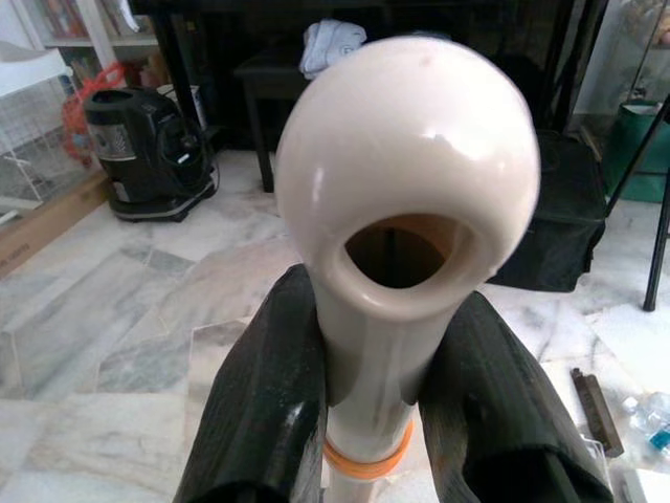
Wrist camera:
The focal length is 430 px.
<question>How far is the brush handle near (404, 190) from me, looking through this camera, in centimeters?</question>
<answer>6.1 centimeters.</answer>
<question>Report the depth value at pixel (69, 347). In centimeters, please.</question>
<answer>100.2 centimeters.</answer>
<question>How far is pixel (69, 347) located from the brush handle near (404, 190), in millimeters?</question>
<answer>1175 millimeters.</answer>
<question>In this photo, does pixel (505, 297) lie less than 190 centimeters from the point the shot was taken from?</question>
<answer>Yes.</answer>
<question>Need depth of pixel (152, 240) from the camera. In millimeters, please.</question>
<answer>1327 millimeters.</answer>
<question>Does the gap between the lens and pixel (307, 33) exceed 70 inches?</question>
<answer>No.</answer>
